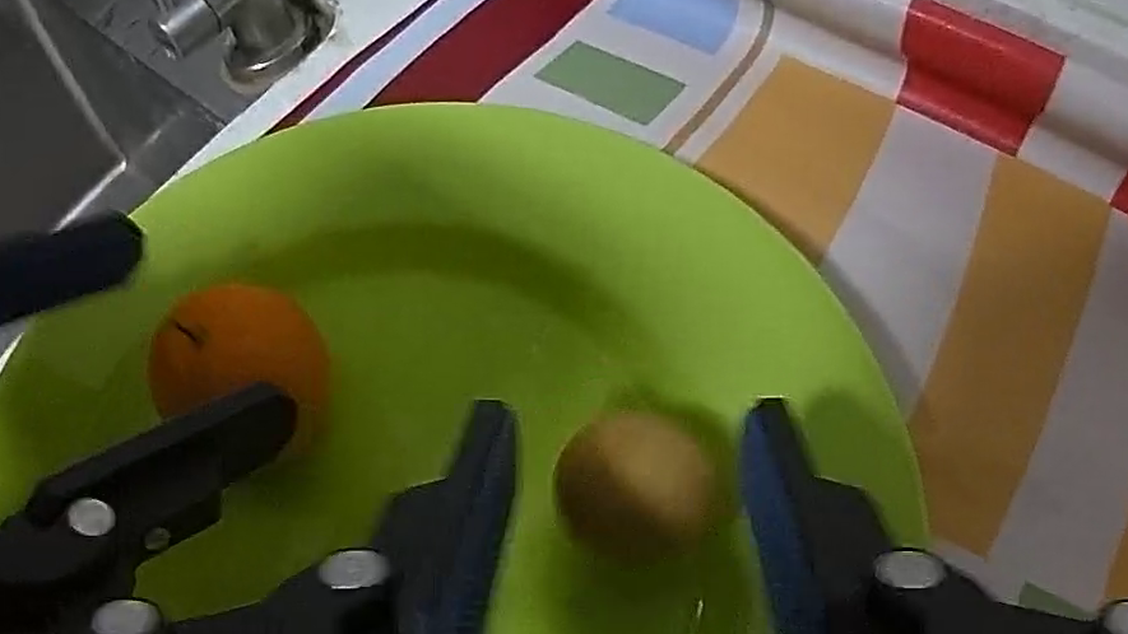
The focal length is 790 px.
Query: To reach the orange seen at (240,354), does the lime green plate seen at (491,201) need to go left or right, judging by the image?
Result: left
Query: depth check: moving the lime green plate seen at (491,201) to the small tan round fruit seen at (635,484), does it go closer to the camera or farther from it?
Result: closer
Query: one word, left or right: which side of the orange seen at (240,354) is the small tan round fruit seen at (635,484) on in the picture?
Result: right
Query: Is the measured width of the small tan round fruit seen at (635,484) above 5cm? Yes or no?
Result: No
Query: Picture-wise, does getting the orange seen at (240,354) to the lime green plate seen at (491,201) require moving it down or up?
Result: up
